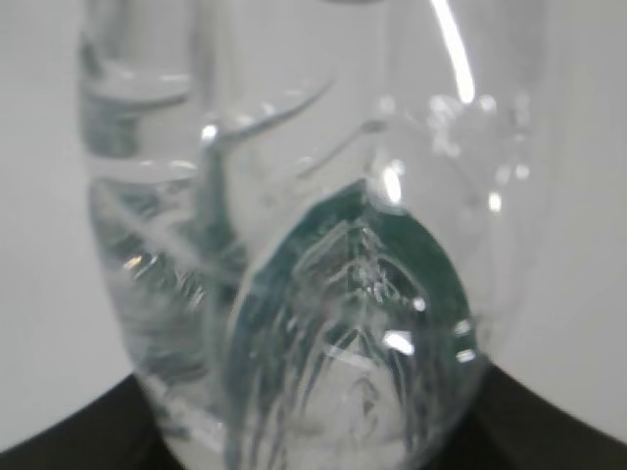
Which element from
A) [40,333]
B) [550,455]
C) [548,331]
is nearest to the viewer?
[550,455]

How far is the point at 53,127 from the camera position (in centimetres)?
42.9

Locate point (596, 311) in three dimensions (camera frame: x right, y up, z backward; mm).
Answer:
(189, -64, -327)

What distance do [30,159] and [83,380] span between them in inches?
9.70

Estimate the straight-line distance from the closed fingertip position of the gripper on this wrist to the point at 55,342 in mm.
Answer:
443

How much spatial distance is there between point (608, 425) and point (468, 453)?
34.1cm

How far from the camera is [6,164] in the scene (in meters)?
0.392

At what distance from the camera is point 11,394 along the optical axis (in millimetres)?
433

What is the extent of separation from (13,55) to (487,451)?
44.0cm

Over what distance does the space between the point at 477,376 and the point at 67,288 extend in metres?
0.479

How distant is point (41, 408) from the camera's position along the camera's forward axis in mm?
472

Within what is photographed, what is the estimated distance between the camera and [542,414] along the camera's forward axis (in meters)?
0.070

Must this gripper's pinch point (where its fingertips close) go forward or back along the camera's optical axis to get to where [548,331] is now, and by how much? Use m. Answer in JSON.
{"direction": "forward", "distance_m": 0.221}

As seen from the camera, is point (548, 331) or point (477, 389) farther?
point (548, 331)

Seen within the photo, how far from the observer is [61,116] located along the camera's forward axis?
17.11 inches

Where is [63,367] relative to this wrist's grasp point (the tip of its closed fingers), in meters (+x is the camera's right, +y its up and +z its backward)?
(-0.254, -0.126, -0.369)

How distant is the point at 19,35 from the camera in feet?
1.253

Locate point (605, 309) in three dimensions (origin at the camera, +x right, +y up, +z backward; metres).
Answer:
(0.194, -0.062, -0.324)

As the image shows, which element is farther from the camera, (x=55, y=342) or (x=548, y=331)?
(x=55, y=342)

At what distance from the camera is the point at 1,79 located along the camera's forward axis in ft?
1.231

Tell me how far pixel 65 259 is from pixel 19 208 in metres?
0.077

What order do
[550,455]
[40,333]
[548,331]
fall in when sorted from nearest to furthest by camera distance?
[550,455]
[548,331]
[40,333]

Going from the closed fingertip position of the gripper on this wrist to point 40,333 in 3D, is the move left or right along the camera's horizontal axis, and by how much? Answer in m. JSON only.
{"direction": "left", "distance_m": 0.257}

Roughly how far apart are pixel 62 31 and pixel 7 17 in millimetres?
54

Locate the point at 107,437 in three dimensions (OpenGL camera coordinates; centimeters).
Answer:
(-2.8, -2.9, -6.5)

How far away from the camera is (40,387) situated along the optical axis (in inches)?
18.33

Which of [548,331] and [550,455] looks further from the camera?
[548,331]
